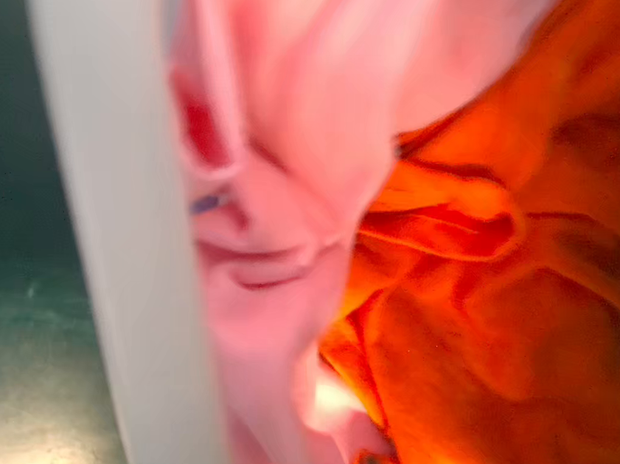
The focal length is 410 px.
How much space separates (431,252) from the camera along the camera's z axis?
15.2 centimetres

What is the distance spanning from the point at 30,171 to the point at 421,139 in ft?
0.430

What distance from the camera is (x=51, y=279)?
5.15 inches

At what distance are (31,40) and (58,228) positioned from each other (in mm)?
55

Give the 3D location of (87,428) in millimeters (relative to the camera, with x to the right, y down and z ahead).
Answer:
(-81, 67, 145)

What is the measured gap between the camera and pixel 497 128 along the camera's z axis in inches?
5.88

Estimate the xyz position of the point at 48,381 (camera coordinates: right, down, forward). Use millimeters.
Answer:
(-89, 47, 135)

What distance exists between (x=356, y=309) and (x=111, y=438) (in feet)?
0.336

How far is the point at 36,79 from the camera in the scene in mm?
121

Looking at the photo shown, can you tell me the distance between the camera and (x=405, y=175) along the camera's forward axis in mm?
143

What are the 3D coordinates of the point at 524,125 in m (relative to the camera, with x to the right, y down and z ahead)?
(0.074, -0.035, 0.148)

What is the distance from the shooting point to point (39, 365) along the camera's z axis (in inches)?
5.22

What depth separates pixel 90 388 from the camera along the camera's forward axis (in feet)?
0.471

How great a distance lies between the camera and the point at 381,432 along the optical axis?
0.492 ft

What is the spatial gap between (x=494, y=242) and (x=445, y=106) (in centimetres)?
5.0

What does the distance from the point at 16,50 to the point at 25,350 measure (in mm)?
89

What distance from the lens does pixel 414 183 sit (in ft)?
0.472
